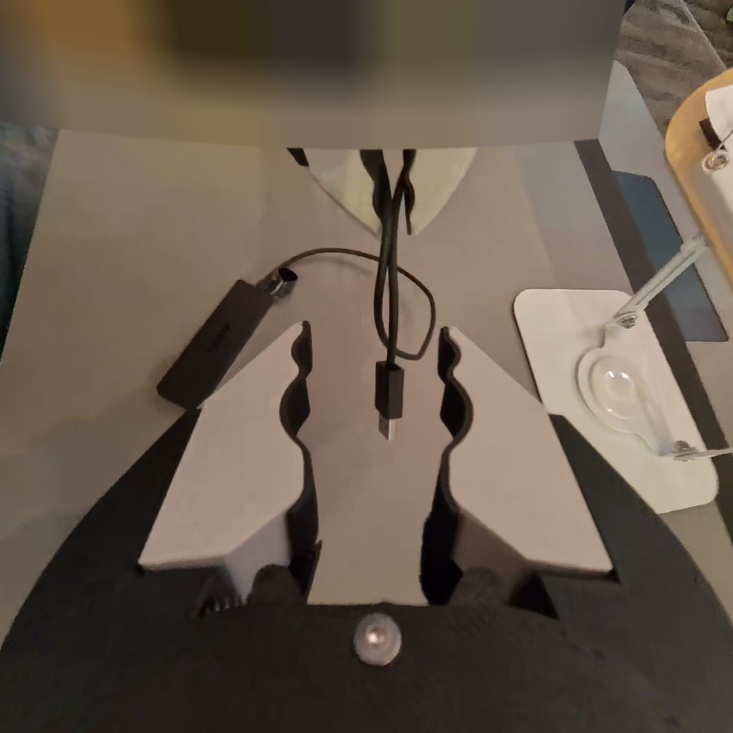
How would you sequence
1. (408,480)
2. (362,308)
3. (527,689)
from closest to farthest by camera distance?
(527,689) → (408,480) → (362,308)

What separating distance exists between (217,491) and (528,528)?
0.06 m

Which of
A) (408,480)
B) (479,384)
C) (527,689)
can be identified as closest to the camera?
(527,689)

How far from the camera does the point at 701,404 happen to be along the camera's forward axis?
40.5 cm

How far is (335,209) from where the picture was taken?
388 mm

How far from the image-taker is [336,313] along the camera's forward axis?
0.34m

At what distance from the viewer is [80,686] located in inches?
1.94

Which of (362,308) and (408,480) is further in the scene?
(362,308)

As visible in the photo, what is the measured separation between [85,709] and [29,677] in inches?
0.48

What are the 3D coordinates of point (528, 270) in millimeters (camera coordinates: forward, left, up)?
(421, -176, 105)

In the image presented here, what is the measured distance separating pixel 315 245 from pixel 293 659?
0.35 metres

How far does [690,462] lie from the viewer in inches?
14.50

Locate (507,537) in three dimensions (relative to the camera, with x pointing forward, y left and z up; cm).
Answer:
(6.5, -2.3, -2.8)

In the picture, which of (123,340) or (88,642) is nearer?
(88,642)

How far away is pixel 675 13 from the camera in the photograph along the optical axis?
2.65 meters

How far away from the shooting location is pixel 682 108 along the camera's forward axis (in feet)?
0.90

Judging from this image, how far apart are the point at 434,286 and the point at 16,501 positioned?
34.7 centimetres

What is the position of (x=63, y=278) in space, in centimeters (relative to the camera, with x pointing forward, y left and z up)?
(29.9, 22.4, 6.6)

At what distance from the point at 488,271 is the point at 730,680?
392mm

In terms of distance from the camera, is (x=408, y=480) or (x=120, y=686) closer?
(x=120, y=686)

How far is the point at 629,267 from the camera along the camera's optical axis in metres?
0.46

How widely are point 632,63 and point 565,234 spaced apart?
2.69 metres

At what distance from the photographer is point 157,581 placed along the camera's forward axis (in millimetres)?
60
